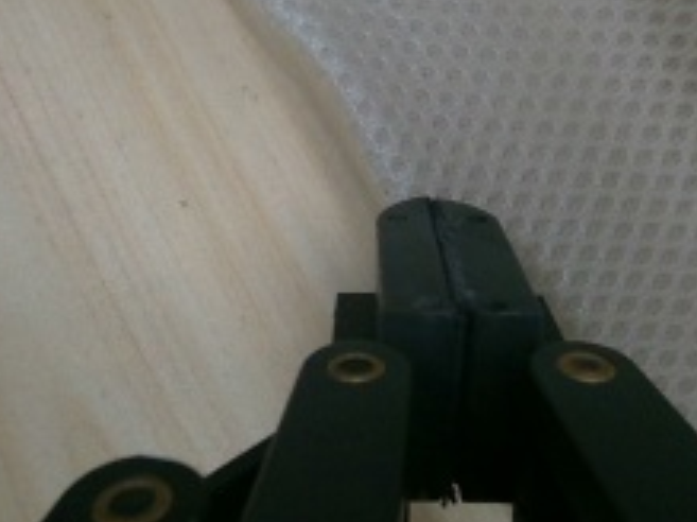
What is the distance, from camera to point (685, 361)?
97 mm

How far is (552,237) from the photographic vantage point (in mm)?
98

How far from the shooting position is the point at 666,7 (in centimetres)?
9.6

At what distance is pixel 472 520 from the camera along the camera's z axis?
110mm

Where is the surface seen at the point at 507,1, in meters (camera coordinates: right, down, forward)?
(0.023, -0.038, 0.099)

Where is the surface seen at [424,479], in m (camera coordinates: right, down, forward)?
(0.008, 0.021, 0.069)

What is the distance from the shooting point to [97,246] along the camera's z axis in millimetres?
116

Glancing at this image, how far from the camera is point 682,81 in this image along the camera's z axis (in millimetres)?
96

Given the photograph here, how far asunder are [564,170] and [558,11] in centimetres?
2.4

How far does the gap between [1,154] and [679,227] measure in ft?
0.35

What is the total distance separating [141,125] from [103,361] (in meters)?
0.04

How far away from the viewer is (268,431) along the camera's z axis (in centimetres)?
11.3

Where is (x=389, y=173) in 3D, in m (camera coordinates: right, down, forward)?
(0.006, -0.013, 0.103)

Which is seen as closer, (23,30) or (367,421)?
(367,421)

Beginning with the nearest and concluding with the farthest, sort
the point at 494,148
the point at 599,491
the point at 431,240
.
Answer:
1. the point at 599,491
2. the point at 431,240
3. the point at 494,148

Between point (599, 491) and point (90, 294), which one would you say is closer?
point (599, 491)

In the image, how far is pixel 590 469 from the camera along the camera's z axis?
4.8cm

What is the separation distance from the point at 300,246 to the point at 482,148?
3.4 centimetres

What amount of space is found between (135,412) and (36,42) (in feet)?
0.21

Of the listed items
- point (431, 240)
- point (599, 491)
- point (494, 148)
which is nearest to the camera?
point (599, 491)

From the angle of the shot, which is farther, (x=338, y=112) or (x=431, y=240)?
(x=338, y=112)

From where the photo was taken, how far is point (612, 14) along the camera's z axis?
98 millimetres

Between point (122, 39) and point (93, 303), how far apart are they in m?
0.04
